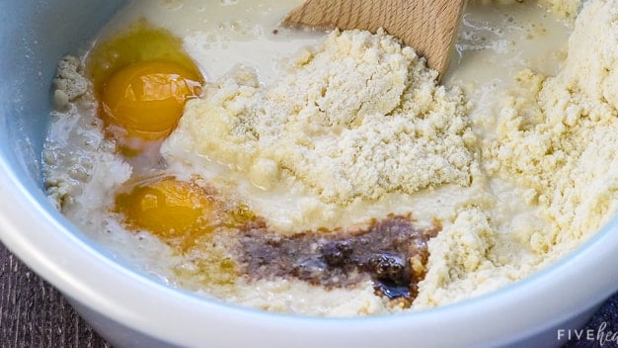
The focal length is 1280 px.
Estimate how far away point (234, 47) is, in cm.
49.9
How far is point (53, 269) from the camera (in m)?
0.371
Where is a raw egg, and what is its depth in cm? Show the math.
Position in the image: (142, 84)
Edge pixels: (136, 151), (147, 23)
Span in pixels = sqrt((147 - 136)^2 + (151 - 23)^2) = 128 px
True span ≈ 4.9 cm
Depth = focal length * true span / span in pixels = 1280 * 4.9 / 128 = 49.0 cm
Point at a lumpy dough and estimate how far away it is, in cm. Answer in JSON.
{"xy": [374, 126], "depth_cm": 46.2}
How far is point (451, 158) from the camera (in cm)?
45.5
